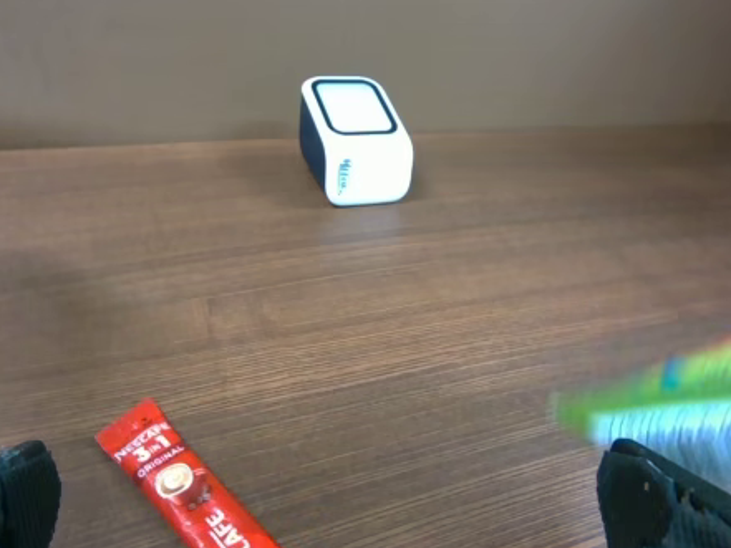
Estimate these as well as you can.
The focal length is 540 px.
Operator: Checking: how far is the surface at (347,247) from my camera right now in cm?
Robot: The camera is 45.9 cm from the surface at (347,247).
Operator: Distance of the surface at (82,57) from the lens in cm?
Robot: Its depth is about 50.8 cm.
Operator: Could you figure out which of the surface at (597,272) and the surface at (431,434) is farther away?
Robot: The more distant is the surface at (597,272).
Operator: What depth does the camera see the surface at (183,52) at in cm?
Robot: Close to 54.1 cm.
